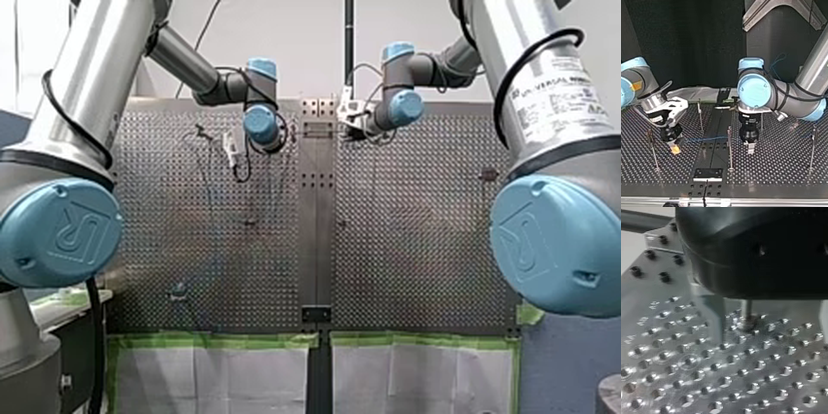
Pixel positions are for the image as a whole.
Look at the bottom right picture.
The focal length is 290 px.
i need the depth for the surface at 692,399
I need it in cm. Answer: 20.0
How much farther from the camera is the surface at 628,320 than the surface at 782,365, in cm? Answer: 3.8
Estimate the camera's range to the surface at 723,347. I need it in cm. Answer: 23.0
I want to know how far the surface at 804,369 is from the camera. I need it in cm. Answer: 21.3
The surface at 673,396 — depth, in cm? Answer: 20.2
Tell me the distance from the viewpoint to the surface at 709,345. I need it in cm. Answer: 23.3
